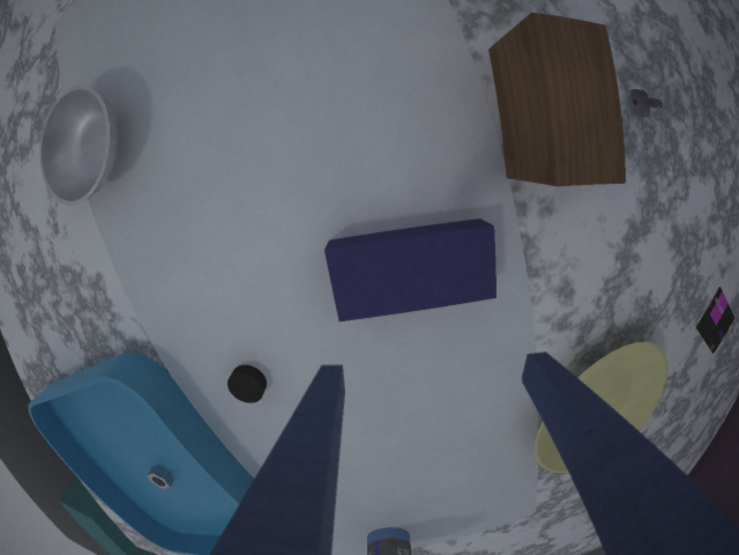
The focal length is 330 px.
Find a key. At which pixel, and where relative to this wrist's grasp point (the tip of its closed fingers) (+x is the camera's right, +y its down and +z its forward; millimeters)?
[641, 103], offset (174, -154, 61)

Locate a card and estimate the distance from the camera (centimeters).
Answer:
(716, 320), 22.3 centimeters

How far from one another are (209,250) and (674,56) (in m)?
0.39

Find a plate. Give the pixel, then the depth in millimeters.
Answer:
(620, 387), 237 millimeters

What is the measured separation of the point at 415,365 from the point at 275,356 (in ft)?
0.32

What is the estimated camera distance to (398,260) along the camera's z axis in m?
0.18

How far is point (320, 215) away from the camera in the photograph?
0.627ft

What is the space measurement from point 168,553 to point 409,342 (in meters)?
0.63

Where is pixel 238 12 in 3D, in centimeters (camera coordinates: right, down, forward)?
(-8.0, -16.2, 14.7)

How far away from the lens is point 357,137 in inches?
6.94

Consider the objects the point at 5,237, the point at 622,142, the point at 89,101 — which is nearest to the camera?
the point at 622,142

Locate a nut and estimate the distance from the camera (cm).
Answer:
[162,474], 26.4 cm

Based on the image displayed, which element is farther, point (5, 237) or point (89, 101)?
point (5, 237)

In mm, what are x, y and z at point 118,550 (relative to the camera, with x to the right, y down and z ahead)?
(-1414, 1537, 1022)

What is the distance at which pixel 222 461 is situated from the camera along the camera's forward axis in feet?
0.80

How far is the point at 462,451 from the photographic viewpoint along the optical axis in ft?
0.85

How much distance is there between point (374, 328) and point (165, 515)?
42.0 cm

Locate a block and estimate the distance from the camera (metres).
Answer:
[412,268], 0.178 metres

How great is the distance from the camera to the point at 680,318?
0.22 meters

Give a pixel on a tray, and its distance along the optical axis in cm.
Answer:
[136, 444], 26.2 cm

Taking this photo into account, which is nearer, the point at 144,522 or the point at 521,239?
the point at 521,239

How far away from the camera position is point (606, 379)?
9.15 inches

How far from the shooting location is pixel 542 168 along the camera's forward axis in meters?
0.14
